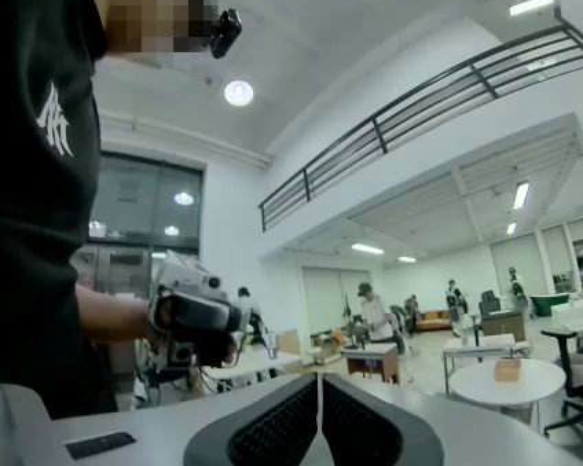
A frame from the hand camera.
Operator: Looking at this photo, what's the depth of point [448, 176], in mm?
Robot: 2454 mm.
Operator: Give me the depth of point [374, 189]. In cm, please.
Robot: 248.2 cm.
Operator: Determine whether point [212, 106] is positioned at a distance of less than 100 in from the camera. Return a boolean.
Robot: False
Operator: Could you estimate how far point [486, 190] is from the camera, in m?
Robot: 2.552 m.
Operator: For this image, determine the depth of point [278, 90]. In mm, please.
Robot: 3753 mm.
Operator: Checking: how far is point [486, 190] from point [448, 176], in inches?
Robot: 36.0 in.
